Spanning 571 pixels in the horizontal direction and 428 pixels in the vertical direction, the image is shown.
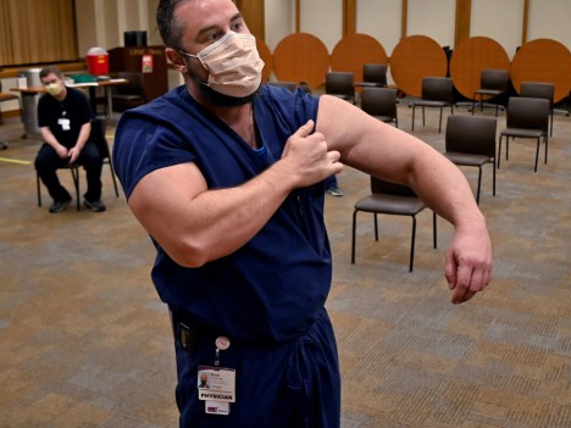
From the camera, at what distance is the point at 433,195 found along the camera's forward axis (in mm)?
1576

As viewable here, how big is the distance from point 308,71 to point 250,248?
12.1m

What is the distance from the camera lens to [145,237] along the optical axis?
584cm

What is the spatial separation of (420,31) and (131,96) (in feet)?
18.9

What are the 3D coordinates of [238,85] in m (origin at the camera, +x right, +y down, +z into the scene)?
(-0.09, -0.26, 1.53)

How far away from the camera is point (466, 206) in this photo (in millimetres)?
1524

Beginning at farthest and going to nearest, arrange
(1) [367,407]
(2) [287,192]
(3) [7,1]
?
(3) [7,1]
(1) [367,407]
(2) [287,192]

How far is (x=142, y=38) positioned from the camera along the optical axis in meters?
11.6

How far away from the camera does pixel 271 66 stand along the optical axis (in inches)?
534

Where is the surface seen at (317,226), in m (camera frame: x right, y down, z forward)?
(0.07, 0.03, 1.67)

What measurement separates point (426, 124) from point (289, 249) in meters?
9.49

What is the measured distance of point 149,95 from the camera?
449 inches

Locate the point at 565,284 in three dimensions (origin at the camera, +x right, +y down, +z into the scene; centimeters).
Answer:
(176, 45, 469)

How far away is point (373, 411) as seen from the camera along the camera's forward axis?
3.23m

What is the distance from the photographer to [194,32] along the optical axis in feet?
5.01

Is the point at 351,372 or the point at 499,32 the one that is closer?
the point at 351,372

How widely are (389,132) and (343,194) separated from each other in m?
5.41

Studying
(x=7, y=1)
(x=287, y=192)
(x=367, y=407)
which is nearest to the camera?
(x=287, y=192)

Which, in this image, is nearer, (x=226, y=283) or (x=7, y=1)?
(x=226, y=283)

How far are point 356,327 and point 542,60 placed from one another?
28.9ft

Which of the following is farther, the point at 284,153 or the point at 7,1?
the point at 7,1

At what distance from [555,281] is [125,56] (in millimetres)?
8238

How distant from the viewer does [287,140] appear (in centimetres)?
155
